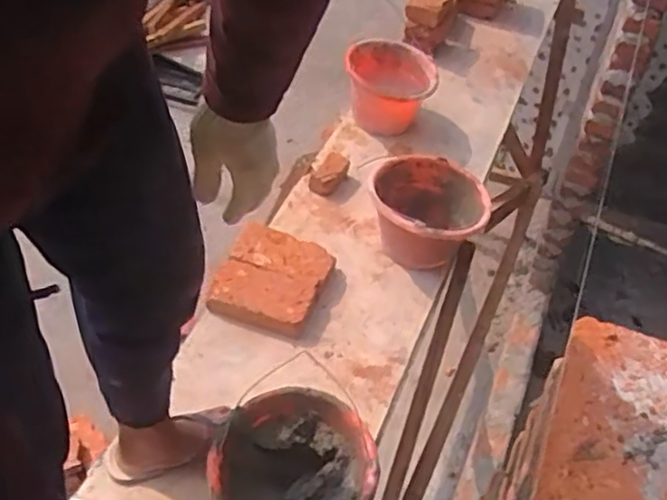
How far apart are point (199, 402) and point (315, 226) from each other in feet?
1.620

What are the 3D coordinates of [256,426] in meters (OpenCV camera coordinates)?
(-0.118, 0.273, 1.088)

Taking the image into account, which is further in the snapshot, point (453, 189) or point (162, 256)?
point (453, 189)

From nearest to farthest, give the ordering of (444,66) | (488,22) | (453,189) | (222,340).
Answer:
(222,340)
(453,189)
(444,66)
(488,22)

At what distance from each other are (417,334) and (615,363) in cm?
78.1

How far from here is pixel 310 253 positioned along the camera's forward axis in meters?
1.444

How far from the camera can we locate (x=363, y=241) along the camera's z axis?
1.537m

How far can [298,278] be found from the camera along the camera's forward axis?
1384mm

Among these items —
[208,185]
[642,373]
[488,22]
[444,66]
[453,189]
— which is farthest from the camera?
[488,22]

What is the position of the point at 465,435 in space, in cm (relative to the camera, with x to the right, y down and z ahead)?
(47.7, 67.1, 250.8)

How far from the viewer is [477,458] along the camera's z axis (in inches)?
91.65

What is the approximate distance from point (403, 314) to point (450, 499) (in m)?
1.166

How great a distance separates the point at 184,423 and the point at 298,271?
395 millimetres

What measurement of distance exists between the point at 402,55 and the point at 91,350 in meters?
1.224

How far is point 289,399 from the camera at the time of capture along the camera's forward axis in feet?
3.592

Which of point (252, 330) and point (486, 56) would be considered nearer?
point (252, 330)

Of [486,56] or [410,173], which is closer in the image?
[410,173]

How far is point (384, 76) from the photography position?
5.884 feet

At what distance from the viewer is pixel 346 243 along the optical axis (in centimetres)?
152.9

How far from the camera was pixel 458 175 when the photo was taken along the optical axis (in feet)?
4.915

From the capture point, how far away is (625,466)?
21.74 inches

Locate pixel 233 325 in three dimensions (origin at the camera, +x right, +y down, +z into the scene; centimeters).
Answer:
(-19.0, 14.3, 133.7)

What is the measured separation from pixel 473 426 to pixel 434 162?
134.0 cm
